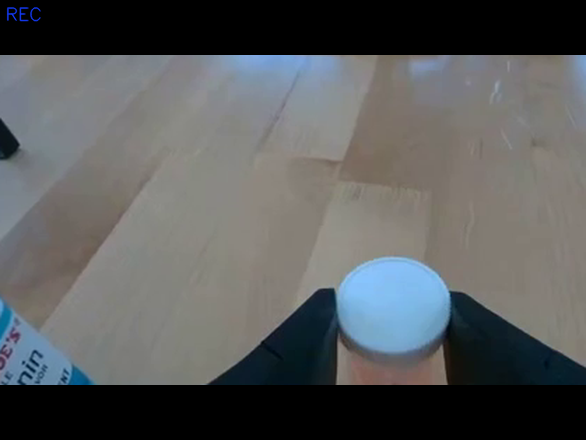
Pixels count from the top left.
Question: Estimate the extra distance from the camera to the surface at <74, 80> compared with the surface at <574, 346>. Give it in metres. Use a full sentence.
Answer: Subtracting the depth of the surface at <574, 346> from that of the surface at <74, 80> gives 0.179 m.

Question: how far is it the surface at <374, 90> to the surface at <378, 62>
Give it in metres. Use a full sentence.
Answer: The actual distance between the surface at <374, 90> and the surface at <378, 62> is close to 0.036 m.

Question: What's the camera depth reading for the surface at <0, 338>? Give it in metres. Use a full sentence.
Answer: The depth at the surface at <0, 338> is 0.117 m.

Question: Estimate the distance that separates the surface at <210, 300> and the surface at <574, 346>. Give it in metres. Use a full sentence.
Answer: The surface at <210, 300> and the surface at <574, 346> are 0.137 m apart.

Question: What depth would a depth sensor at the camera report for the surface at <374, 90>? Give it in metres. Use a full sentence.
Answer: Relative to the camera, the surface at <374, 90> sits at a depth of 0.276 m.

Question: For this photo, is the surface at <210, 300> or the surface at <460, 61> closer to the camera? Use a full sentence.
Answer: Out of the surface at <210, 300> and the surface at <460, 61>, closest to the camera is the surface at <210, 300>.

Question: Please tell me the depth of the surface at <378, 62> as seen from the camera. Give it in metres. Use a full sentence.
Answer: Measured from the camera, the surface at <378, 62> is 0.300 m away.

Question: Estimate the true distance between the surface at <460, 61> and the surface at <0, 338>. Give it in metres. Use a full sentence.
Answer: The segment joining the surface at <460, 61> and the surface at <0, 338> has a length of 0.284 m.

